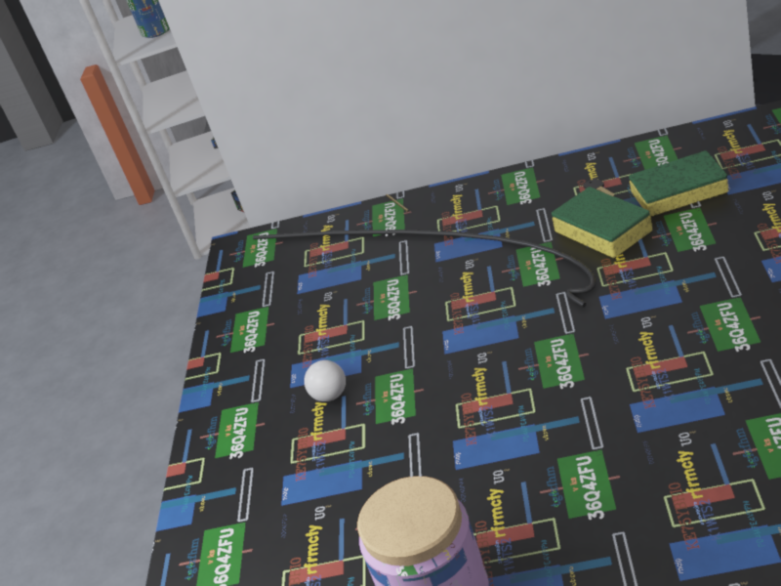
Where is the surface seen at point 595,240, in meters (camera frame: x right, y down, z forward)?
(0.228, -0.058, 1.272)

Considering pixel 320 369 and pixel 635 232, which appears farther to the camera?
pixel 635 232

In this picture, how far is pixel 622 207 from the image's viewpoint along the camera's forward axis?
1286 mm

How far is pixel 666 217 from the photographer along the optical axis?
4.256ft

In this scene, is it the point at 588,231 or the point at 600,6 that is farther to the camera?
the point at 600,6

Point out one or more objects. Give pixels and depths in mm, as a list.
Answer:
- sponge (601, 222): 1274 mm

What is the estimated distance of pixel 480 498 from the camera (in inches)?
40.68

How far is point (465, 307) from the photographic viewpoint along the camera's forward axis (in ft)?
4.144

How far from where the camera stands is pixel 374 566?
886mm

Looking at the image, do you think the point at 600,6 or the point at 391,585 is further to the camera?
the point at 600,6

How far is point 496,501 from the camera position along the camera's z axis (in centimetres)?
102.6

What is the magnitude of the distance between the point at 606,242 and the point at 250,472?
18.06 inches

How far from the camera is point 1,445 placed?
2.400 m

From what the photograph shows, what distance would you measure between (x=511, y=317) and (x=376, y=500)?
0.370 m

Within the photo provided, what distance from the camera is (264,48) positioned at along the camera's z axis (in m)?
1.619

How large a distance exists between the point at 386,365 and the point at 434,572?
0.374 metres

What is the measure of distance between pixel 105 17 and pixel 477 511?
2.162 metres

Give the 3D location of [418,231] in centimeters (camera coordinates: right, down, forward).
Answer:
(3.4, -7.5, 139.8)
